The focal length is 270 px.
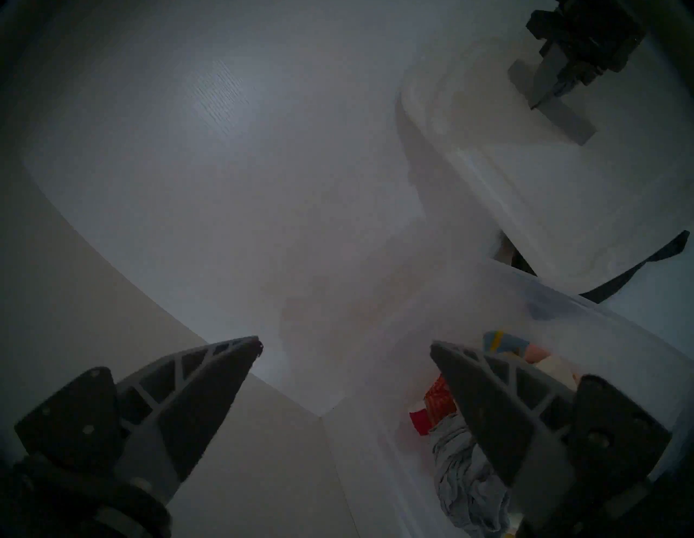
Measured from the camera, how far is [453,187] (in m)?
0.546

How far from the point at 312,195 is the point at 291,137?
0.101 metres

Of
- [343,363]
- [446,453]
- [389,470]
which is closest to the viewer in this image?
[446,453]

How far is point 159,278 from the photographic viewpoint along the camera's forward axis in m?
0.421

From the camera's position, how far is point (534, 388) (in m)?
0.067

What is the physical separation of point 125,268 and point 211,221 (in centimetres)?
16.8

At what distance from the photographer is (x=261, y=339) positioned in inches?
20.65

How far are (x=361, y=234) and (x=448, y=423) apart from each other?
35.4 centimetres

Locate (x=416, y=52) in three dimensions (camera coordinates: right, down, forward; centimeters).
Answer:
(12.9, -39.0, 42.5)

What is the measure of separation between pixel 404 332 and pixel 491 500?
410 millimetres

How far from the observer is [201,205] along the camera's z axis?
407 millimetres

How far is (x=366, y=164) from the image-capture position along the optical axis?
0.472 metres

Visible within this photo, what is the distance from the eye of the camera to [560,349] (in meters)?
0.426

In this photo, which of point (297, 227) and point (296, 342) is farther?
point (296, 342)

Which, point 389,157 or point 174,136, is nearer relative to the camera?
point 174,136

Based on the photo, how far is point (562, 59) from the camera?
16.8 centimetres

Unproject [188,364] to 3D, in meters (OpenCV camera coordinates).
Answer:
(-0.050, 0.031, 0.079)

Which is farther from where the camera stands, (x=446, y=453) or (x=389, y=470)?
(x=389, y=470)

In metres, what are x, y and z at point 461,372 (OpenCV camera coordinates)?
(0.040, 0.036, 0.088)

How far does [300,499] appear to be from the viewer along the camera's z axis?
14.40 inches

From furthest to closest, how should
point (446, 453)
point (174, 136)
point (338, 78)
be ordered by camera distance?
point (338, 78) > point (174, 136) > point (446, 453)

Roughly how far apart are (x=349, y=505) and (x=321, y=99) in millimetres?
736

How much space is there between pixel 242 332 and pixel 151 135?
372 mm
